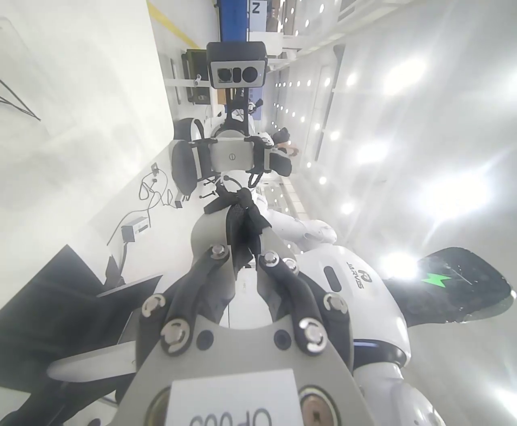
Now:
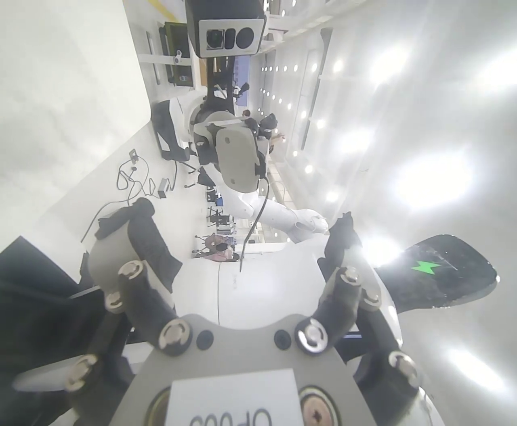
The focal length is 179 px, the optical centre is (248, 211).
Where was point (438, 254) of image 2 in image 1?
[449, 267]
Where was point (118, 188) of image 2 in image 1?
[139, 199]
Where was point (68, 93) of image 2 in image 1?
[113, 123]
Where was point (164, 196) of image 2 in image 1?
[180, 206]
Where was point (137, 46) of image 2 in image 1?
[162, 72]
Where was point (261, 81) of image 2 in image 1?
[275, 96]
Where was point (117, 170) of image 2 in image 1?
[140, 182]
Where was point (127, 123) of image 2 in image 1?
[154, 143]
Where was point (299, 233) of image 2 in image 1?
[308, 243]
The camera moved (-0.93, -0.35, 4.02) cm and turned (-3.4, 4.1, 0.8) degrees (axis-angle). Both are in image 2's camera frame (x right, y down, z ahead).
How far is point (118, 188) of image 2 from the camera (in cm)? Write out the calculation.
Match in image 1: (139, 199)
Lens distortion: small
Corrected for the turn = (139, 199) rotated by (3.4, -4.1, -0.8) degrees = (120, 189)
Parallax in x = 120 − 118 = 2 px, too small to triangulate
Estimated depth ≈ 149.2 cm
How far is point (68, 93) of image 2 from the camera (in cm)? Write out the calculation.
Match in image 1: (113, 123)
Lens distortion: small
Corrected for the turn = (113, 123) rotated by (3.4, -4.1, -0.8) degrees = (85, 106)
Parallax in x = 85 − 68 = 17 px
Pixels from centre = 85 − 248 = -163 px
Depth = (focal length × move right − pixels from centre × move ahead) / parallax = (179 × (-0.93) − (-163) × 4.02) / 17 = (-166.47 − (-655.26)) / 17 = 488.79 / 17 = 28.8 cm
